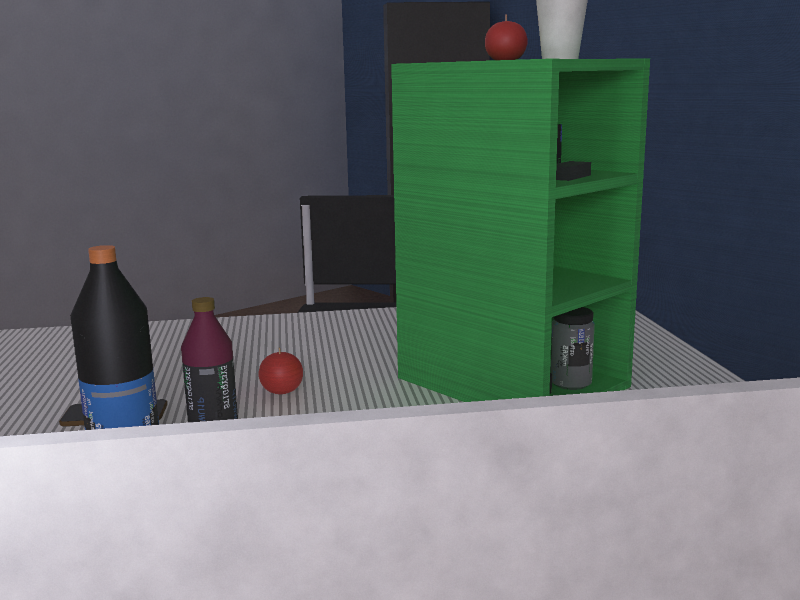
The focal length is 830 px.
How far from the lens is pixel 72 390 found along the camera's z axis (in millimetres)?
1388

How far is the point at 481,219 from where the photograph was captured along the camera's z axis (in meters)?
1.21

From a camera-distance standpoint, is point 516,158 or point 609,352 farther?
point 609,352

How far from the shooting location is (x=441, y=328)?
4.305 ft

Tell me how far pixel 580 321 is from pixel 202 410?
0.58 metres

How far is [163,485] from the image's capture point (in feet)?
1.92

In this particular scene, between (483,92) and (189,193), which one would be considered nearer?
(483,92)

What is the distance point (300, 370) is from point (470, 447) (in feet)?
2.50

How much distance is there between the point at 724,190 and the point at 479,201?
228.4 cm

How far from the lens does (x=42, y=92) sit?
374.2 cm

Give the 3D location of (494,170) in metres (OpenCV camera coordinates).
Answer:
(0.134, -0.183, 1.169)

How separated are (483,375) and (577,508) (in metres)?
0.63

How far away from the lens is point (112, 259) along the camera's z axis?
97.3 cm

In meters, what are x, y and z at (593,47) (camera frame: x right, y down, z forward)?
(0.818, -1.068, 3.491)

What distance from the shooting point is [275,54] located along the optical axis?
448.2 centimetres

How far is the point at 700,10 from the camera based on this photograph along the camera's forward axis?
10.192 feet

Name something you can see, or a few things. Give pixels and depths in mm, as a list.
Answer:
- bottle (113, 348): 966 mm

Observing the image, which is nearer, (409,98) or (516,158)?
(516,158)
